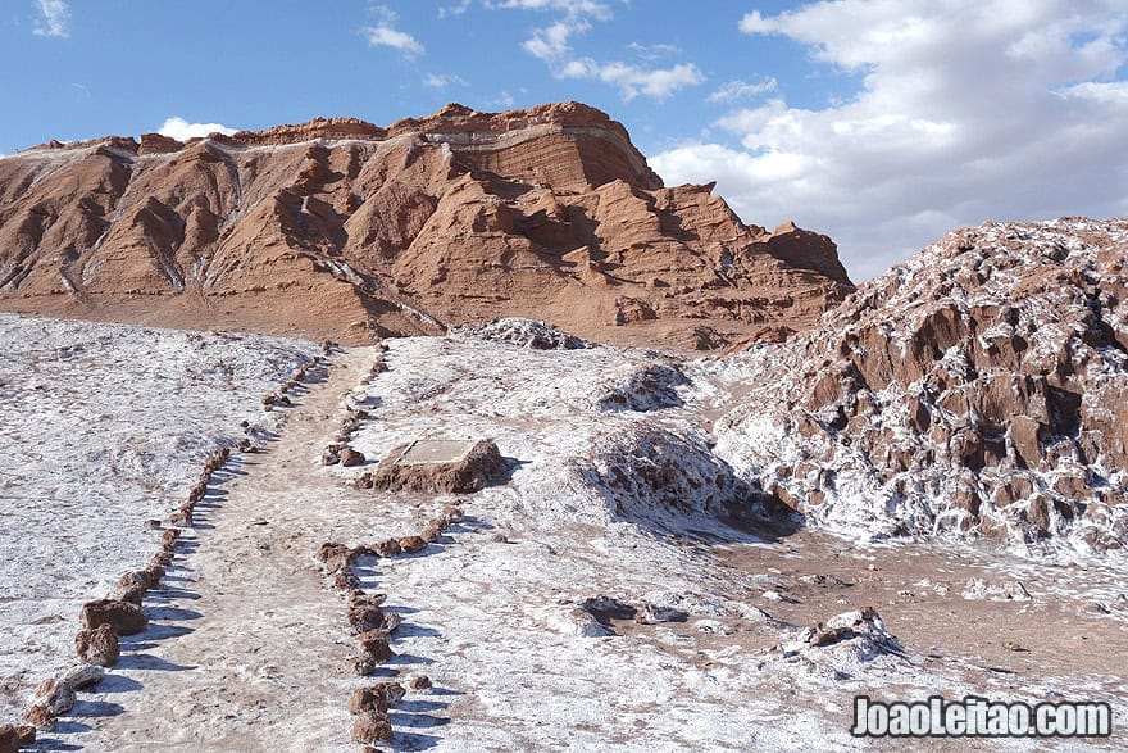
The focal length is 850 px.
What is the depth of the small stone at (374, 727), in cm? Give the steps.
Endpoints: (350, 728), (392, 728)
True size ≈ 33.6 cm
Apparent size = 392 - 350 = 42 px
Distance from the camera = focal length * true size / apparent size = 850 * 33.6 / 42 = 680.0 cm
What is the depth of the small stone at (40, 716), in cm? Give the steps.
Endpoints: (24, 716), (56, 716)
True size ≈ 26.8 cm
Apparent size = 56 - 24 = 32 px
Distance from the camera = focal length * true size / apparent size = 850 * 26.8 / 32 = 711.9 cm
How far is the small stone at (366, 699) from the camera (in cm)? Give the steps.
Endpoints: (348, 704), (388, 704)
True size ≈ 34.7 cm
Apparent size = 388 - 348 = 40 px
Distance from the camera = focal length * true size / apparent size = 850 * 34.7 / 40 = 737.4 cm
